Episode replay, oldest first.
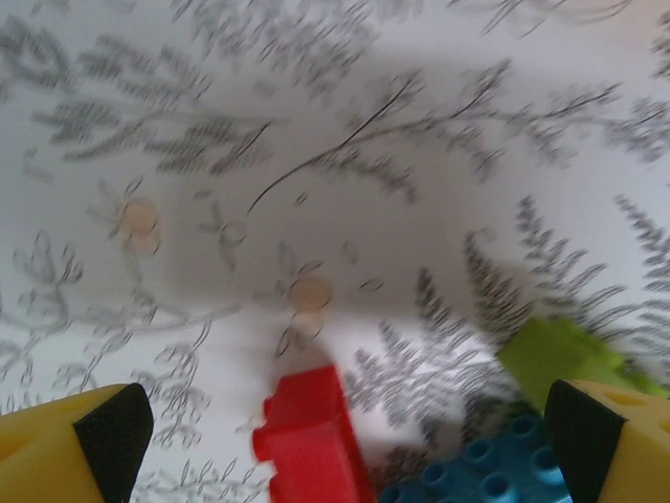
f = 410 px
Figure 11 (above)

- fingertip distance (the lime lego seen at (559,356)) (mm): 61
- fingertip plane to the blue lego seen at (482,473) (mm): 12
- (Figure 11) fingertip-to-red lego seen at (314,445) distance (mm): 19
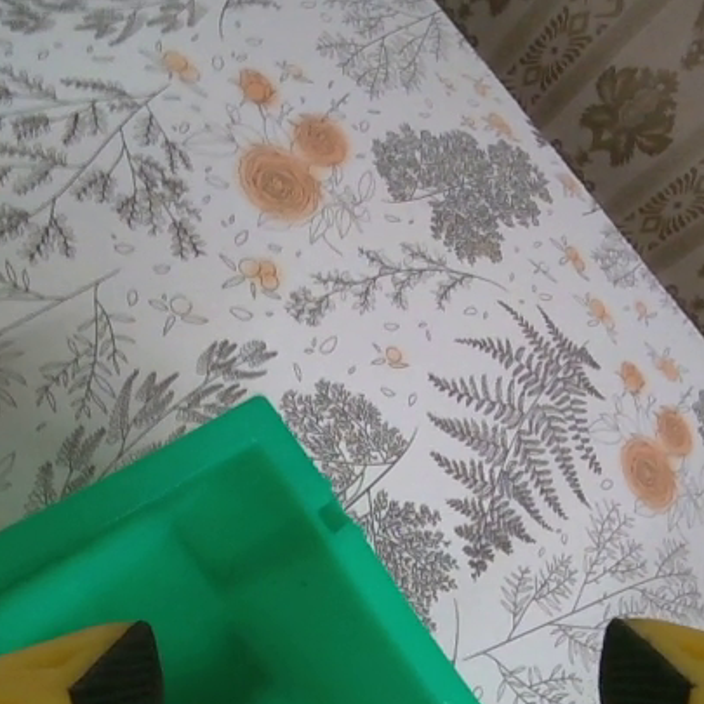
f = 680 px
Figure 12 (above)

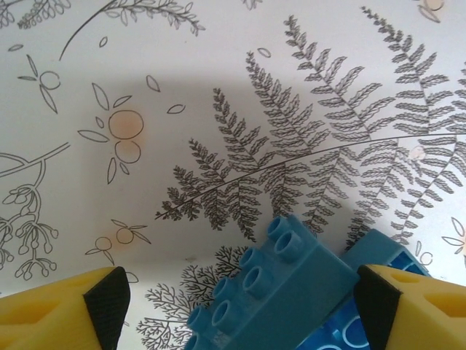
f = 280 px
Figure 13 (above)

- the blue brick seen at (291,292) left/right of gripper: right
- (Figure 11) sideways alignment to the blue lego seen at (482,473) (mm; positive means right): 42
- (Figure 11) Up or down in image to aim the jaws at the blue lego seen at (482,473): down
